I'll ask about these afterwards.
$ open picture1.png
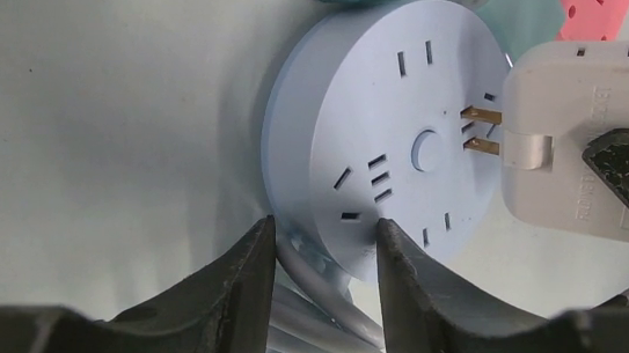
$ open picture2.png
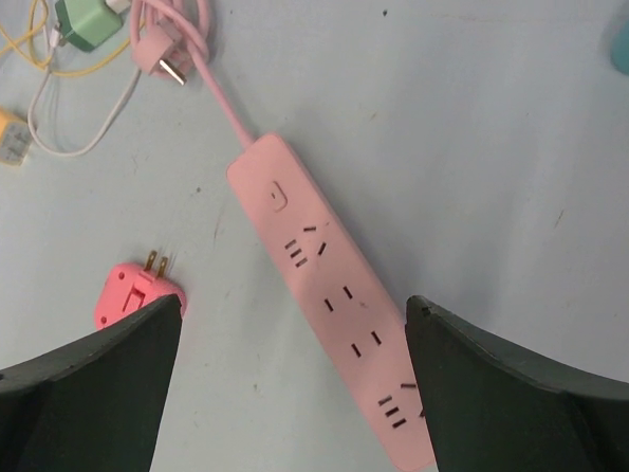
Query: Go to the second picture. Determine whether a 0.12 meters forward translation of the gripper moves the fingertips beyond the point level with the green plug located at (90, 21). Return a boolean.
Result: false
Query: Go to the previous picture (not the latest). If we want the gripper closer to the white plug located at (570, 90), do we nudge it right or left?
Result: right
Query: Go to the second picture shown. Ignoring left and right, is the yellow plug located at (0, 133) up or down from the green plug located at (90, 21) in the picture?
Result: down
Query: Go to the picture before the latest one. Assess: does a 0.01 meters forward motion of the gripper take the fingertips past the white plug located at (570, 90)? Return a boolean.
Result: false
